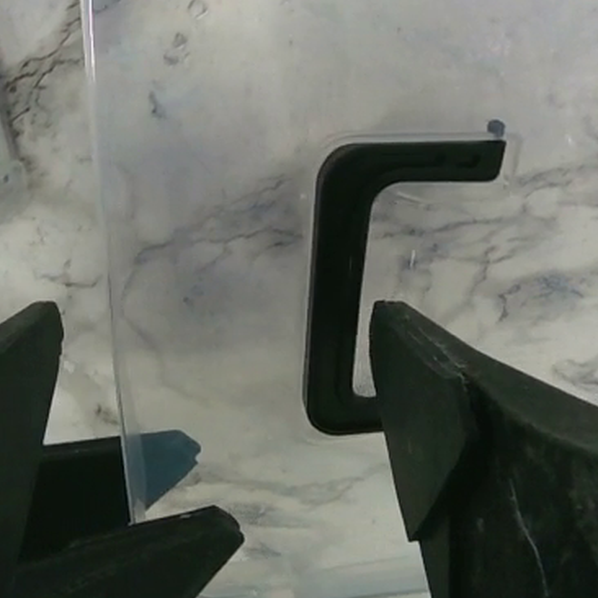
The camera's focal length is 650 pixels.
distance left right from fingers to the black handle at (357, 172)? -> About 4.3 centimetres right.
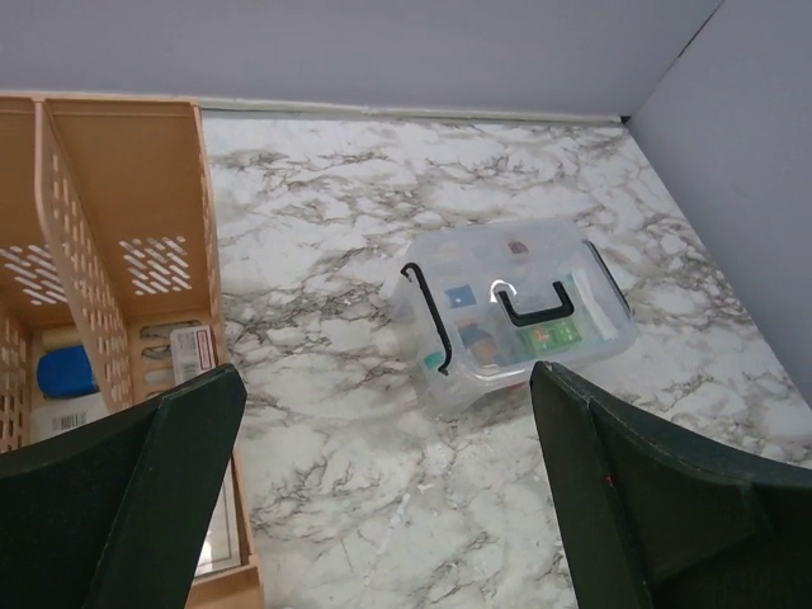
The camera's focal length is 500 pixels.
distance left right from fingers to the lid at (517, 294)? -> About 11.4 centimetres right.
